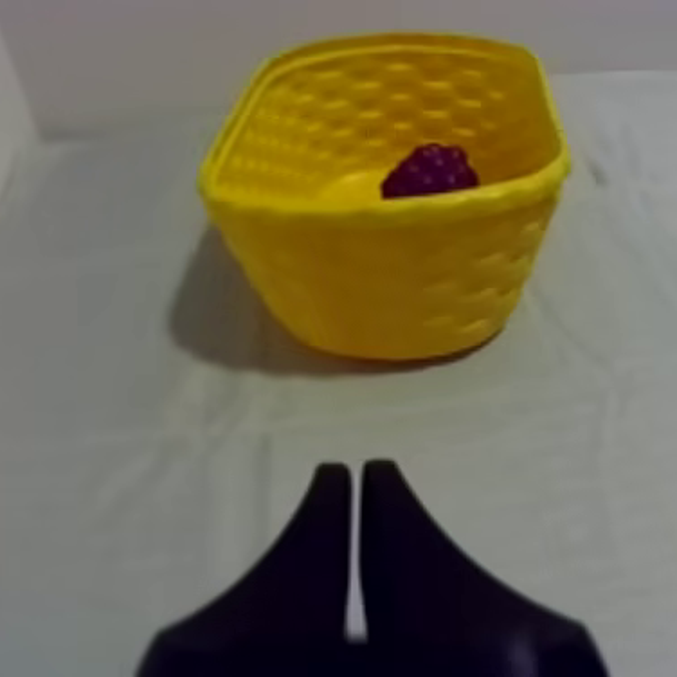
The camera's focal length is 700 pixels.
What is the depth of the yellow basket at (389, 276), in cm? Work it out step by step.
True span ≈ 17.3 cm
Edge pixels: (204, 197), (557, 197)
Span in the image = 557 - 204 = 353 px
Distance from the camera = focal length · true span / span in the image = 700 · 17.3 / 353 = 34.3 cm
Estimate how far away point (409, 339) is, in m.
0.371
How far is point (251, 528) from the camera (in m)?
0.329
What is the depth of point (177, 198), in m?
0.562
